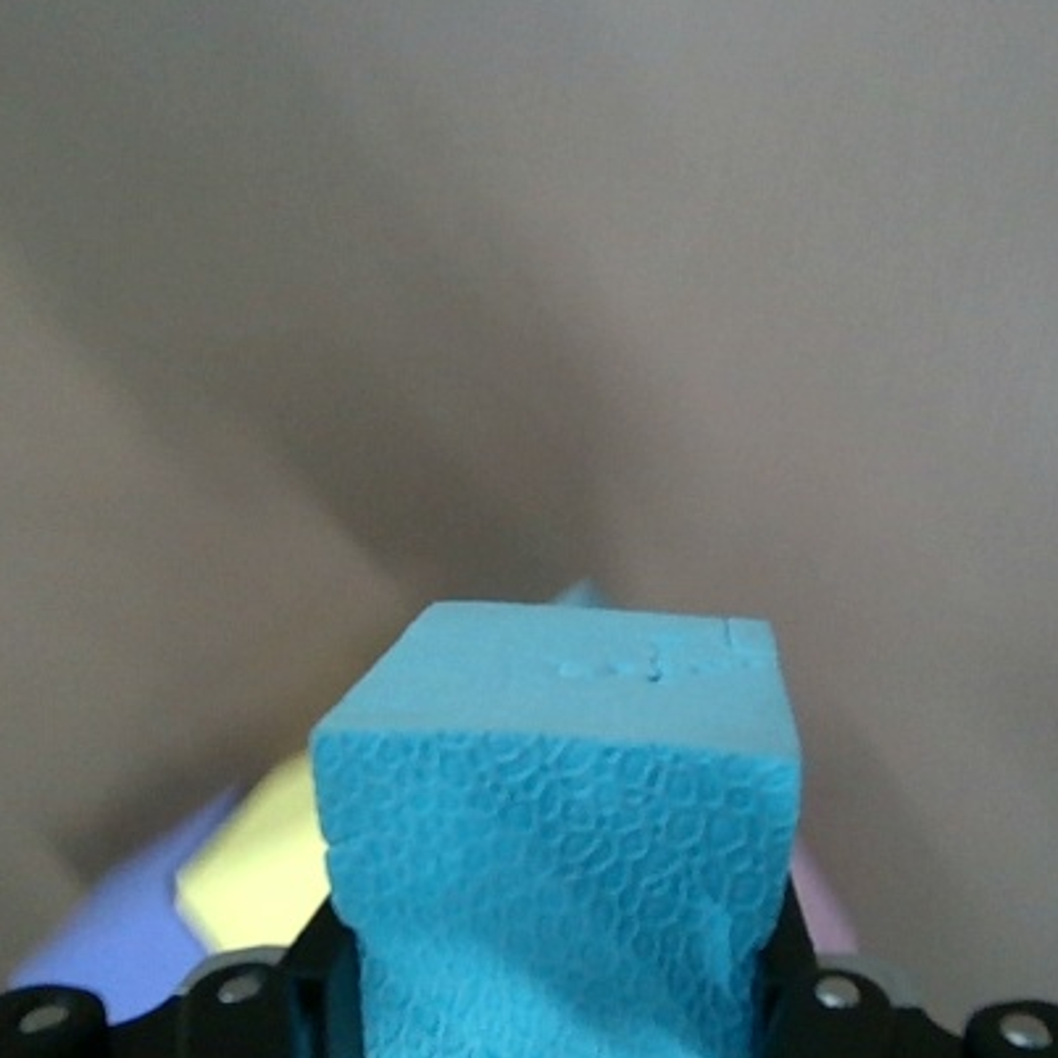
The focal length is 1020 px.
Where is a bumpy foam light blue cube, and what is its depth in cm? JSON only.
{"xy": [559, 788], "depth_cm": 12.1}
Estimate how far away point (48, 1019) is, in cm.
10.7
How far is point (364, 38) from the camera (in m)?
0.253
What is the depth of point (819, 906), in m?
0.310
